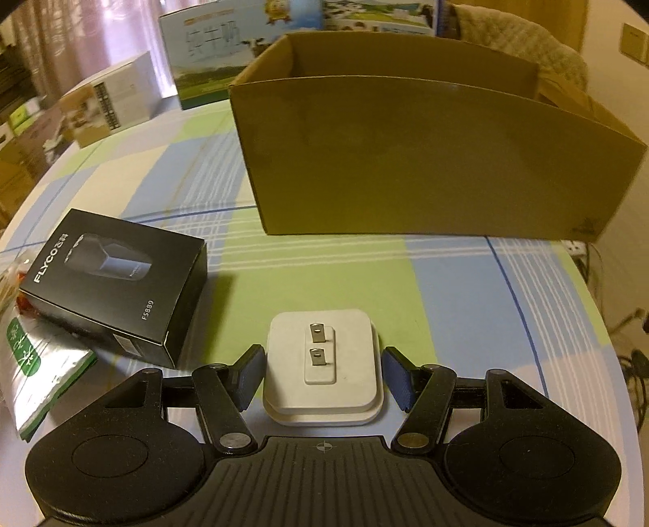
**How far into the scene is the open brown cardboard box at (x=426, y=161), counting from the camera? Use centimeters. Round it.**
Close to 18 centimeters.

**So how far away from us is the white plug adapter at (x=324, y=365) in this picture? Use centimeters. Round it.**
That's 13 centimeters.

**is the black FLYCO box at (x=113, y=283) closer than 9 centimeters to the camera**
no

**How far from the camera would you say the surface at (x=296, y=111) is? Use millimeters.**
156 millimeters from the camera.

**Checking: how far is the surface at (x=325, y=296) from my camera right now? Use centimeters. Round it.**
The camera is 21 centimeters from the surface at (x=325, y=296).

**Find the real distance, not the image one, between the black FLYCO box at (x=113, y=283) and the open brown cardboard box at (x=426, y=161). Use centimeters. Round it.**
Around 21 centimeters.

